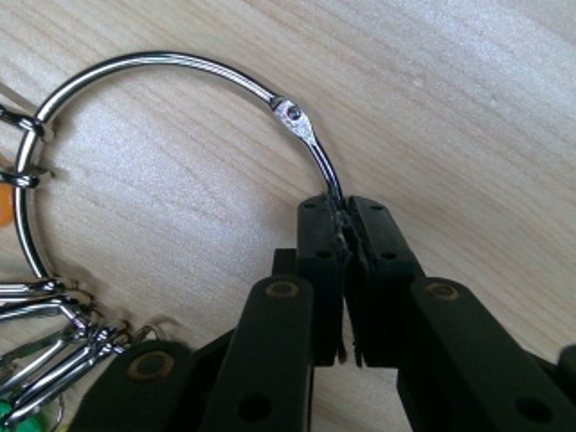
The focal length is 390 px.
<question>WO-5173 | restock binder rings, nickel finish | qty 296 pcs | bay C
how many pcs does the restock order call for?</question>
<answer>296 pcs</answer>
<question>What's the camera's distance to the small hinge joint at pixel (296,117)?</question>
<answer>10.0 cm</answer>
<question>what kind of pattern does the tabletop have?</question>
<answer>light wood grain</answer>
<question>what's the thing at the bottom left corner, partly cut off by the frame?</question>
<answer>It's a cluster of shiny metal clasps with a bit of green beside them.</answer>
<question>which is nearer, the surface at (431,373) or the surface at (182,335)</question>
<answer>the surface at (431,373)</answer>
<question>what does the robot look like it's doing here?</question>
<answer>It seems to be gripping a metal ring that has clips hanging on it.</answer>
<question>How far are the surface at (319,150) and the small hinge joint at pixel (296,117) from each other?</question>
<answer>1.0 cm</answer>
